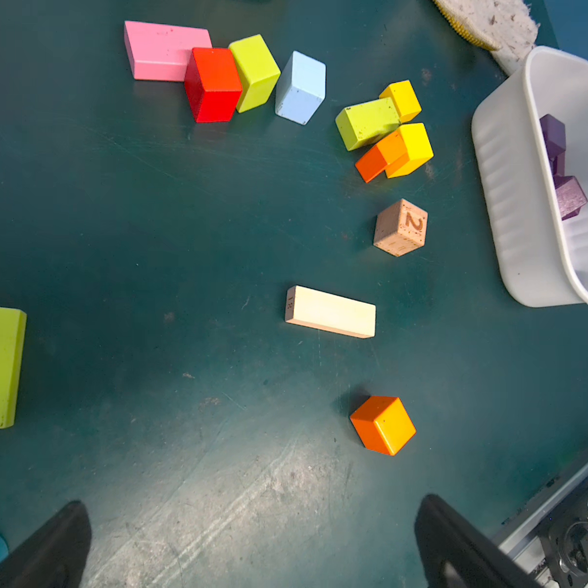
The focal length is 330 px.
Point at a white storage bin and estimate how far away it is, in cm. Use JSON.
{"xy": [585, 258], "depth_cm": 39.2}
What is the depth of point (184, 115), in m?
0.244
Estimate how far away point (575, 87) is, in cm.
35.7
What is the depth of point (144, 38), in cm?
22.3
